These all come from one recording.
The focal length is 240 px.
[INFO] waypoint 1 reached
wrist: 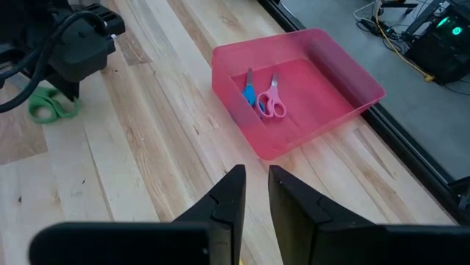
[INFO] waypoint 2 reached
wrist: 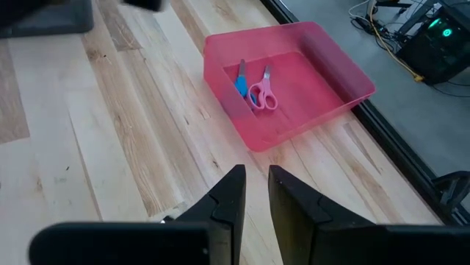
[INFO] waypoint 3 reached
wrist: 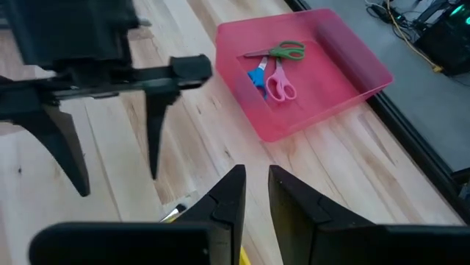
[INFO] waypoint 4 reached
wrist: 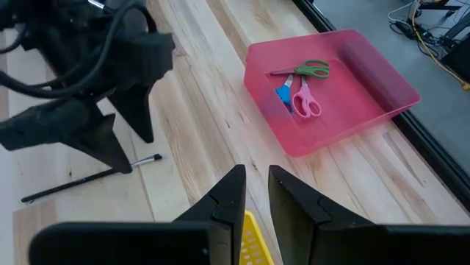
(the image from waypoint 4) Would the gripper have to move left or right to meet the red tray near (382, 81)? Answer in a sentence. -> It's right for the red tray near (382, 81).
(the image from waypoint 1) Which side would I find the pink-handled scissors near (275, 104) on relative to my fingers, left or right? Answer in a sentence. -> That's right.
